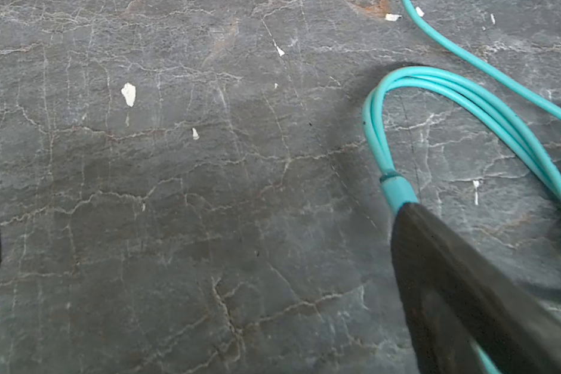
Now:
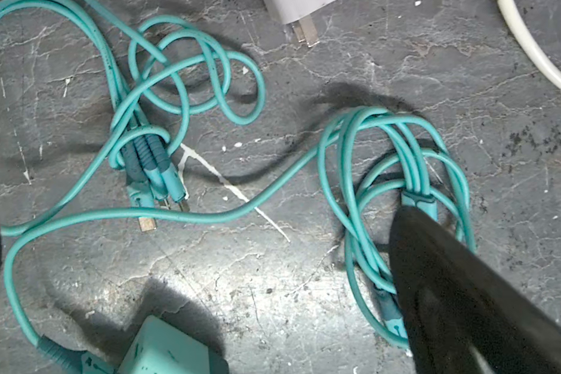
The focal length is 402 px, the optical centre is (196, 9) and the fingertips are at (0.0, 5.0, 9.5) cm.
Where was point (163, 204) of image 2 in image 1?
out of view
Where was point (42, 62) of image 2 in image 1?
[437, 155]
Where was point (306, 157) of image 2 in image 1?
out of view
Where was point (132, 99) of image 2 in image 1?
out of view
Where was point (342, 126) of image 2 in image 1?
out of view
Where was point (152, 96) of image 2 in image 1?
out of view
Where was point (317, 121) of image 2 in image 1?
out of view
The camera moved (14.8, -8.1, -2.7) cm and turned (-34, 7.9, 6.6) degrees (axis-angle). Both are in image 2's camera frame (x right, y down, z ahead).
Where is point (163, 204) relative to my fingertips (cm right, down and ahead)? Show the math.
In image 1: out of view, so can't triangulate
Estimated depth ≈ 18.6 cm
Right of the camera ≈ -1.5 cm
Down from the camera ≈ 8.5 cm
From the fingertips = (right, down, depth) - fingertips = (-1.5, 8.5, 18.6) - (0.0, 5.0, 9.5) = (-1.5, 3.5, 9.1) cm
Between the fingers? no
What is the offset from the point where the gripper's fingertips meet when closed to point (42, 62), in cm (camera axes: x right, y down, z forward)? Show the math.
In image 1: (437, 155)
Lens distortion: small
Without the rotation = (437, 155) rotated by (34, -7.9, -6.6) degrees = (364, -116)
Disparity in x = 364 - 42 = 322 px
Pixels from centre = 364 - 196 = 168 px
Depth = (focal length × move right - pixels from centre × move ahead) / disparity = (402 × 14.8 - 168 × (-2.7)) / 322 = (5949.6 - (-453.6)) / 322 = 6403.2 / 322 = 19.9 cm
Right of the camera = (x - centre x) × depth / focal length = (42 - 196) × 19.9 / 402 = -7.6 cm
Down from the camera = (y - centre y) × depth / focal length = (62 - 9) × 19.9 / 402 = 2.6 cm
From the fingertips = (right, down, depth) - fingertips = (-7.6, 2.6, 19.9) - (0.0, 5.0, 9.5) = (-7.6, -2.4, 10.4) cm
Between the fingers? no
